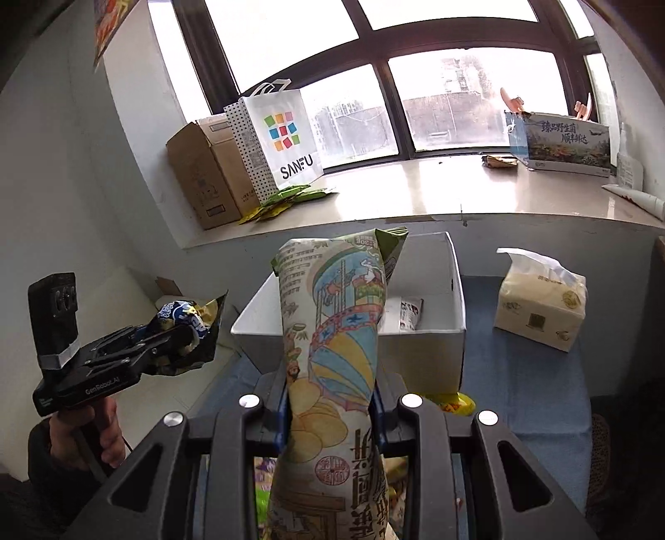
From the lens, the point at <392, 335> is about 24 cm away.
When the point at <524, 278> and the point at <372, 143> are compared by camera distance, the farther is the point at <372, 143>.
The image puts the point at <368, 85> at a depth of 72 cm.
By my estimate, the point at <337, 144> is 94 cm from the camera.
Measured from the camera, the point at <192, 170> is 74 cm away.
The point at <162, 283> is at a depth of 114 cm.
